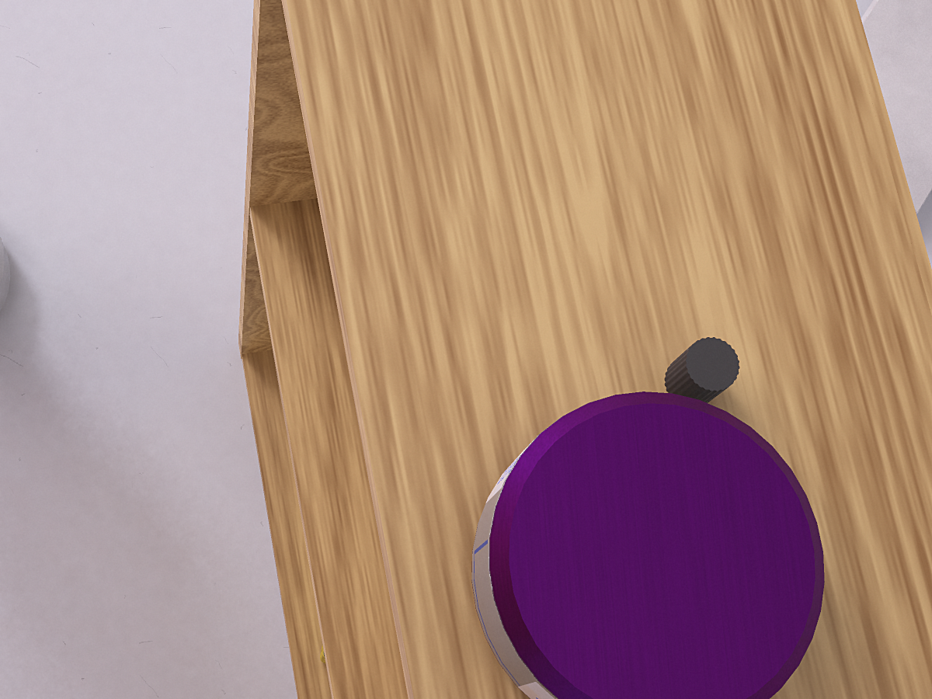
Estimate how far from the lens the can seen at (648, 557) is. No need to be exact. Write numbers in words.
thirty-six centimetres

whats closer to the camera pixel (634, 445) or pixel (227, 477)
pixel (634, 445)

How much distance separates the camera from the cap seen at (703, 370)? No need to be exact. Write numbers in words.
thirty-nine centimetres

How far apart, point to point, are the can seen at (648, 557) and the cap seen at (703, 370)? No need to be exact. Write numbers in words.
six centimetres

